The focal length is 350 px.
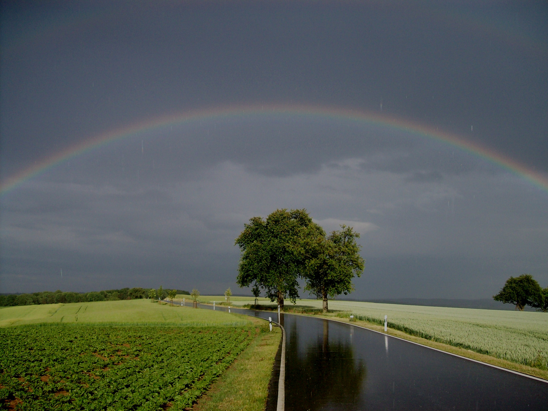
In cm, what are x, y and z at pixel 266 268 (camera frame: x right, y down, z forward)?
(-105, 932, 5216)

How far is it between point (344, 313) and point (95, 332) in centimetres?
2652

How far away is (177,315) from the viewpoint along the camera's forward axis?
139ft

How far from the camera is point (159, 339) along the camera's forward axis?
71.0ft

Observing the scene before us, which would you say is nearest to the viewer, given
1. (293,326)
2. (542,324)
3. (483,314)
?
(293,326)

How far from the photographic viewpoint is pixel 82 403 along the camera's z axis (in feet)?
27.7

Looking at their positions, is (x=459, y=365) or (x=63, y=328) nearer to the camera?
(x=459, y=365)

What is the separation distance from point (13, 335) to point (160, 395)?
24.6 m

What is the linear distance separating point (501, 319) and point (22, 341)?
46521mm

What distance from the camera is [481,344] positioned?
17.0 metres

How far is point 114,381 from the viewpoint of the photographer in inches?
415

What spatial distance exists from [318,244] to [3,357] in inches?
1409

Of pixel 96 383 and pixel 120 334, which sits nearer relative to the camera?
pixel 96 383

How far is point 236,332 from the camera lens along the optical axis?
24.5 metres

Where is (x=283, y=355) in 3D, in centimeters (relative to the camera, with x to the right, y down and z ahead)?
(42, 652, 1520)

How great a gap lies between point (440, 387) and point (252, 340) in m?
13.1

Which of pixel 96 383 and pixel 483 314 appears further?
pixel 483 314

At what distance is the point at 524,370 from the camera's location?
11.9 meters

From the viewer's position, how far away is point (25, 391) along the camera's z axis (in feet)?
32.3

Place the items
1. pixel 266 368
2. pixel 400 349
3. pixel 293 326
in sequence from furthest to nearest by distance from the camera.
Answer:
pixel 293 326
pixel 400 349
pixel 266 368

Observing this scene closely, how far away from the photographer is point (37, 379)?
1110 centimetres

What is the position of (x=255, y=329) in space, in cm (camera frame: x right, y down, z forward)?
(-146, 963, 2722)

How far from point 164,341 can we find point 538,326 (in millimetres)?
31629
